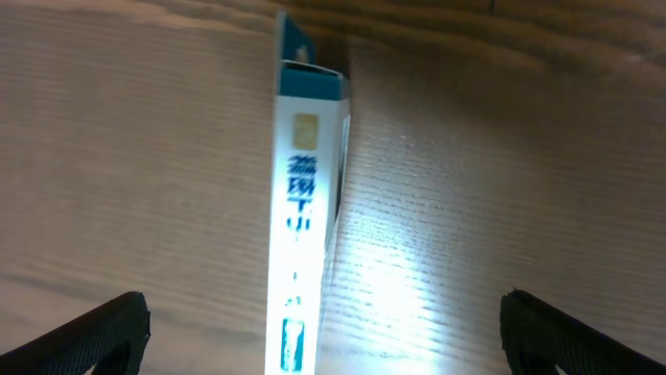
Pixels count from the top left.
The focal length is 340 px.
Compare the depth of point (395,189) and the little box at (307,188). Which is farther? Point (395,189)
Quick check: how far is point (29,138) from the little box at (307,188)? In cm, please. About 21.2 cm
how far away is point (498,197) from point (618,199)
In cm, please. About 6.0 cm
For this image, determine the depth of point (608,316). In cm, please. About 19.2 cm
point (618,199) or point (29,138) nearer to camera Point (618,199)
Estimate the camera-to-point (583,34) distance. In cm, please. About 15.9 cm
